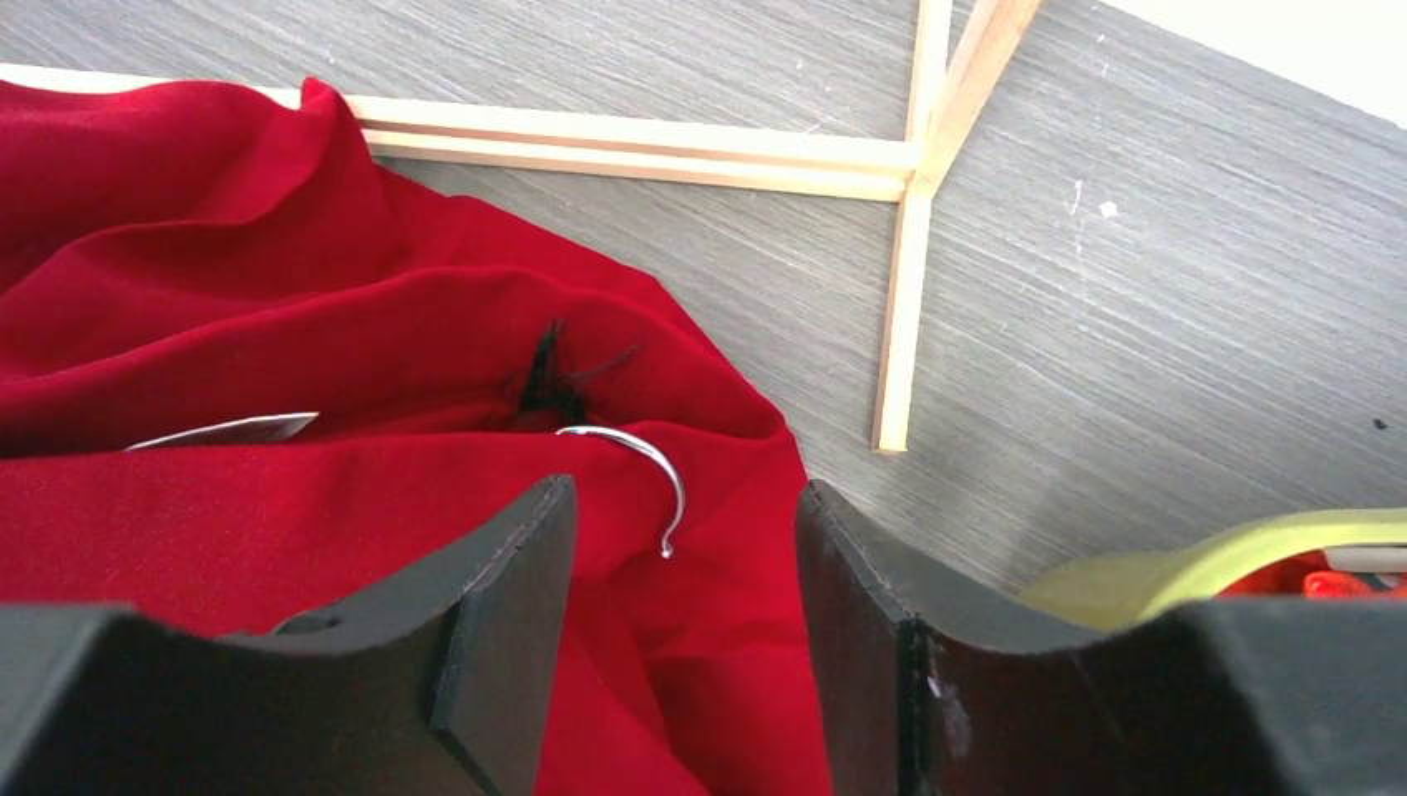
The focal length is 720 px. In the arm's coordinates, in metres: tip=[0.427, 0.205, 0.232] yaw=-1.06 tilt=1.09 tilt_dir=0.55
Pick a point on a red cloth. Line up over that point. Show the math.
Red cloth: pixel (241, 277)
Where the gripper would land: (721, 532)
Error right in the picture ≈ -0.215 m
Error up in the picture ≈ 0.112 m
Picture right, in the arm's axes = (cos(yaw), sin(yaw)) = (cos(-1.06), sin(-1.06)) = (0.489, -0.872)
Picture up, in the arm's axes = (-sin(yaw), cos(yaw)) = (0.872, 0.489)
Move = error right × picture right + error up × picture up = -0.215 × (0.489, -0.872) + 0.112 × (0.872, 0.489) = (-0.007, 0.242) m
Target = tip + move = (0.427, 0.205) + (-0.007, 0.242) = (0.420, 0.447) m
Length of the move = √((-0.007)² + 0.242²) = 0.242 m
Lined up to begin with (within 0.02 m)? 0.242 ≥ 0.02, so no
